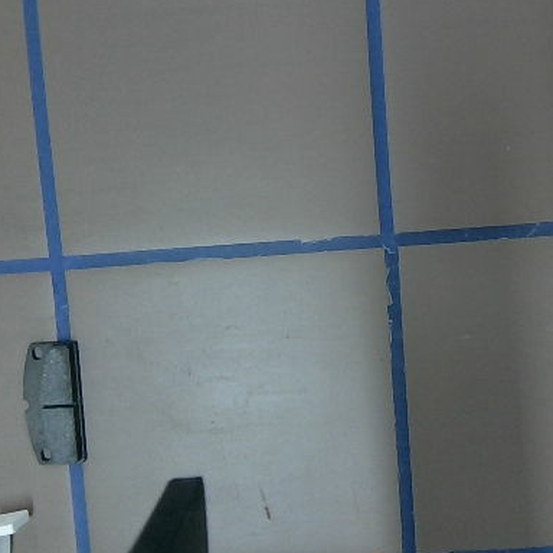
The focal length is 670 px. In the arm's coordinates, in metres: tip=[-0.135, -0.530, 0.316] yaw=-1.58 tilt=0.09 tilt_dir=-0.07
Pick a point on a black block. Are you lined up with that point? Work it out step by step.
Black block: pixel (55, 399)
Where the gripper would land: (372, 320)
Error right in the picture: about -0.228 m
Error up in the picture: about -0.052 m
Picture right, in the arm's axes = (cos(yaw), sin(yaw)) = (cos(-1.58), sin(-1.58)) = (-0.009, -1.000)
Picture up, in the arm's axes = (-sin(yaw), cos(yaw)) = (1.000, -0.009)
Move = error right * picture right + error up * picture up = -0.228 * (-0.009, -1.000) + (-0.052) * (1.000, -0.009) = (-0.050, 0.228) m
Target = tip + move = (-0.135, -0.530) + (-0.050, 0.228) = (-0.185, -0.302) m
Length of the move = sqrt((-0.050)^2 + 0.228^2) = 0.233 m
Lined up (within 0.02 m)? 0.233 >= 0.02, so no
